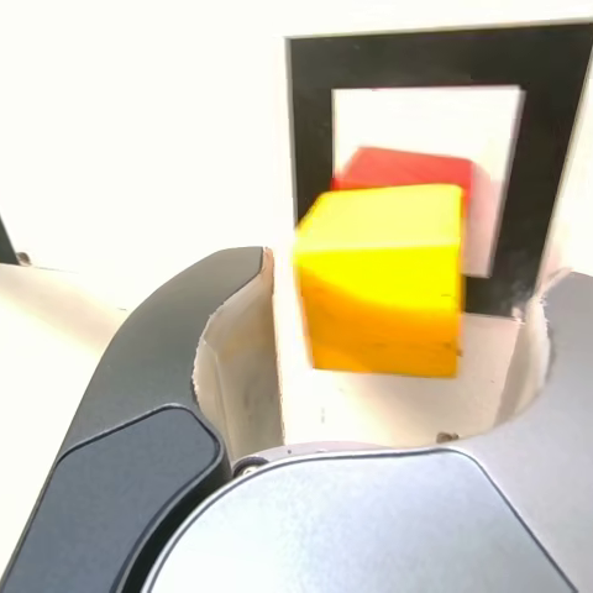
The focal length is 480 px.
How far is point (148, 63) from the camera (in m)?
0.19
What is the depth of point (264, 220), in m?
0.21
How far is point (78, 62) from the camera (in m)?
0.20
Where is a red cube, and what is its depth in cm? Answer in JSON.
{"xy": [408, 171], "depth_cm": 16.7}
